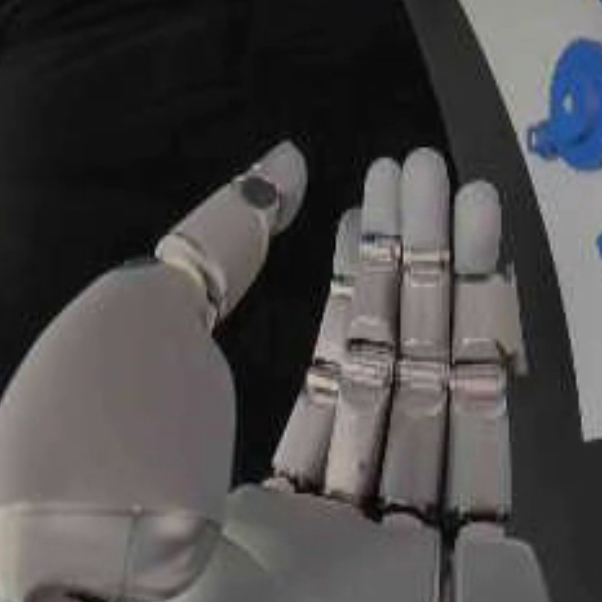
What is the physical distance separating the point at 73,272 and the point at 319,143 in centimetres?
63.0

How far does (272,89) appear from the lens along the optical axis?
0.765 meters

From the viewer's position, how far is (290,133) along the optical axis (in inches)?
28.21

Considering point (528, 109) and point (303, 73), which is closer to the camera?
point (528, 109)

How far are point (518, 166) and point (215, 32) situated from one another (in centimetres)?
89.5

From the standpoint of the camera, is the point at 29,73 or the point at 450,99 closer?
the point at 450,99

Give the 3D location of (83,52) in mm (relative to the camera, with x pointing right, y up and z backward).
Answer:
(-782, 737, -999)

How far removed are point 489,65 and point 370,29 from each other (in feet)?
1.929

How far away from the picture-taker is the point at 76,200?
801 mm

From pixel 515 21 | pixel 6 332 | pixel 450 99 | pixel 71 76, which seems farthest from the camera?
pixel 71 76

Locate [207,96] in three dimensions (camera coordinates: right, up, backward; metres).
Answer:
(-0.227, 0.413, -0.801)

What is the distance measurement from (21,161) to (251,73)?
0.836m

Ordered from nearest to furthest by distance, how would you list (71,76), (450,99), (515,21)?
(515,21) < (450,99) < (71,76)

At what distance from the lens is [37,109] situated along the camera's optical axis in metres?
0.971

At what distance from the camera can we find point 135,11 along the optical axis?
3.246 feet

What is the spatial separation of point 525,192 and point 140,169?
806 millimetres

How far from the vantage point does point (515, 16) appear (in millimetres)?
218

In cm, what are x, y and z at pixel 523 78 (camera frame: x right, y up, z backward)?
(18.1, 13.7, -22.9)

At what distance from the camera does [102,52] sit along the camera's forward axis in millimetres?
966

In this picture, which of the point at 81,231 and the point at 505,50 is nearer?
the point at 505,50

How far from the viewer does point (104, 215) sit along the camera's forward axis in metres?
0.767

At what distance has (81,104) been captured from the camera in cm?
91.4

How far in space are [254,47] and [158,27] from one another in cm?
39.3
